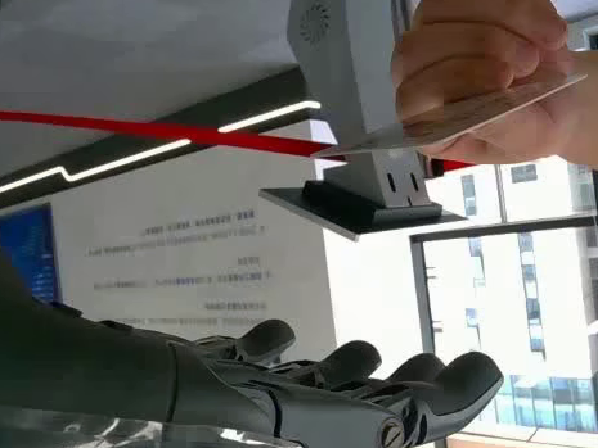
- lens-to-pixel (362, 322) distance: 3.32 metres
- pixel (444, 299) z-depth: 3.61 metres
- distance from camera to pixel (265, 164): 3.33 metres
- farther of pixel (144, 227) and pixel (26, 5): pixel (144, 227)
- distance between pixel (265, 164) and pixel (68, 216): 2.01 metres
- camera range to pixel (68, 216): 4.50 metres
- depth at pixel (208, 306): 3.63 metres
